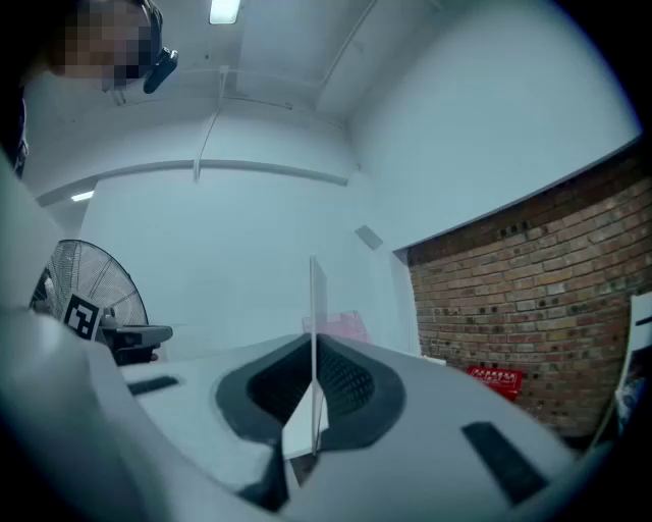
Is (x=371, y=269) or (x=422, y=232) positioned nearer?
(x=422, y=232)

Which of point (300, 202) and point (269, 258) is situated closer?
point (269, 258)

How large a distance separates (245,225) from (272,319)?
0.59 meters

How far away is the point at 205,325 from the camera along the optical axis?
67.4 centimetres

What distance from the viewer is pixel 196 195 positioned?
0.78m

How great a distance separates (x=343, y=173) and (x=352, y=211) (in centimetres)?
36.2

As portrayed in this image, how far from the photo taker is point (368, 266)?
1.18 metres

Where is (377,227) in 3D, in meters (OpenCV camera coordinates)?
(0.409, -0.250, 1.109)

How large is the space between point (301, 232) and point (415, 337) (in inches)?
45.86

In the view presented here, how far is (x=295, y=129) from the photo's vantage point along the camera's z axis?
115.8 centimetres

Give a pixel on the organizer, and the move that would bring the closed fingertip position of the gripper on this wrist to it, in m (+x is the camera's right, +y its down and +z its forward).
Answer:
(341, 327), offset (0.111, 0.319, 0.705)

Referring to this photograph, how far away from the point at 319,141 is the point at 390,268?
51.36 inches

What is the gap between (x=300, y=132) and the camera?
117.0 cm

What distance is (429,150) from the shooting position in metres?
0.72

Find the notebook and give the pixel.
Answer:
(314, 305)

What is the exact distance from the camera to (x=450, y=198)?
67.1 cm

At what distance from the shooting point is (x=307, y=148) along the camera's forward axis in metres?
1.15

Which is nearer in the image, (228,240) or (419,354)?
(228,240)

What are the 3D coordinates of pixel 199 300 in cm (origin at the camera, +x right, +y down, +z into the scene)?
(-67.5, 21.4, 69.1)
